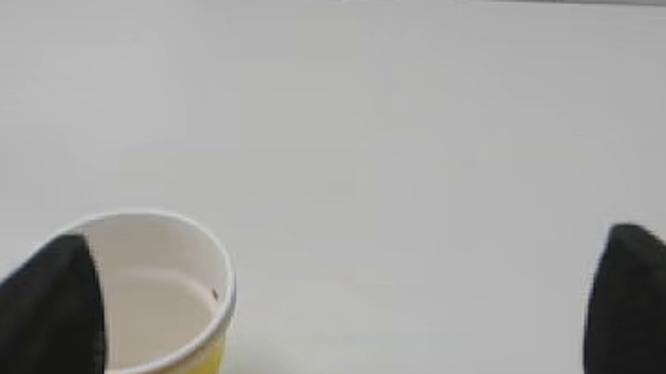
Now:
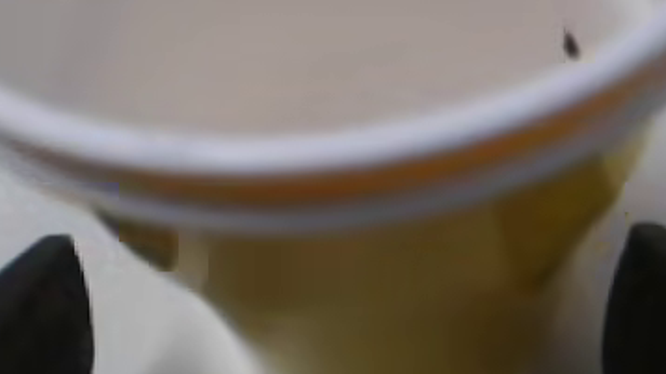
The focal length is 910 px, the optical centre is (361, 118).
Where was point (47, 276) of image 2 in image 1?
on the gripper
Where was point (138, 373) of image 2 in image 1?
out of view
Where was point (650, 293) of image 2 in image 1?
on the gripper
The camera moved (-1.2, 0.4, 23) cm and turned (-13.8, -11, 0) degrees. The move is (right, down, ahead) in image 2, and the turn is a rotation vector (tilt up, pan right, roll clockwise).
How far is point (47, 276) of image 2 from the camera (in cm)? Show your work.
Match in image 1: it moves with the camera, so can't triangulate
Depth by eye ≈ 10.4 cm
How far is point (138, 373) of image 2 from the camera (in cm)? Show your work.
Match in image 1: out of view, so can't triangulate
Depth by eye ≈ 13.6 cm
